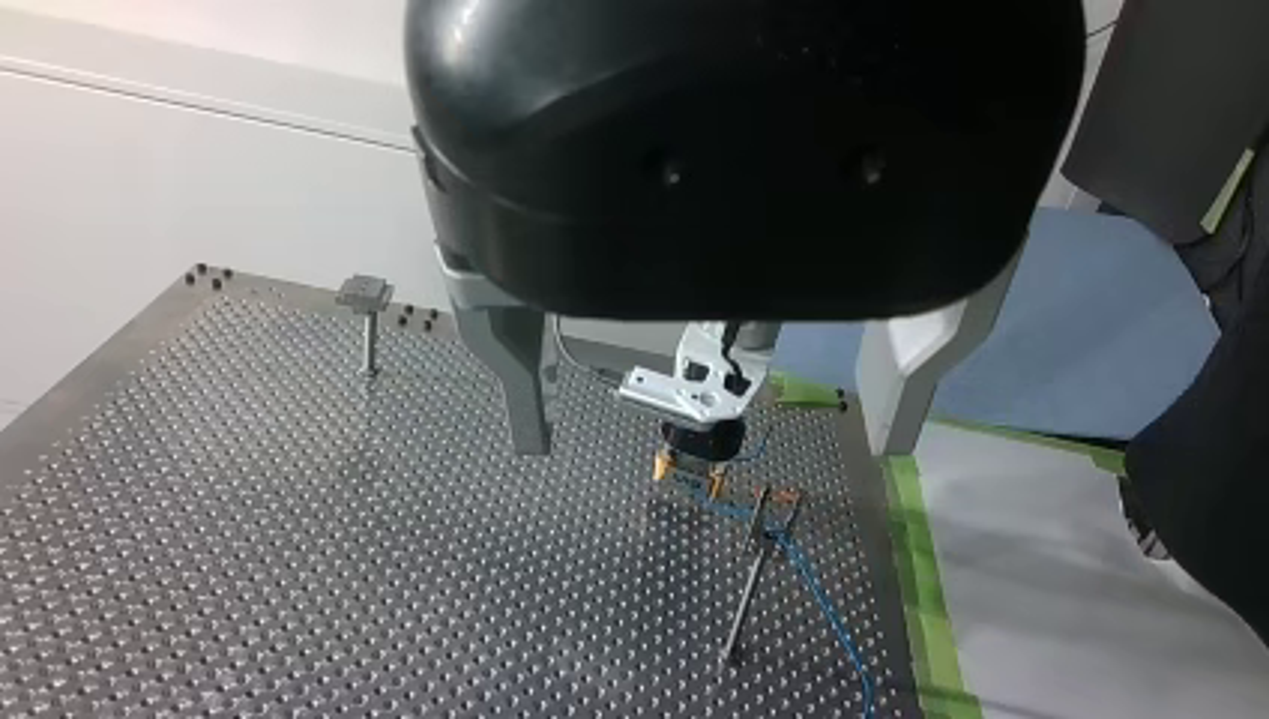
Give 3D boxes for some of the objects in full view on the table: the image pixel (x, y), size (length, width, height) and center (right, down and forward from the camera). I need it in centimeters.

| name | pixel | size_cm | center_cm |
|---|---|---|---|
| metal post | [755, 537] | [2.7, 1.9, 15.1] | [8.3, 17.3, 67.8] |

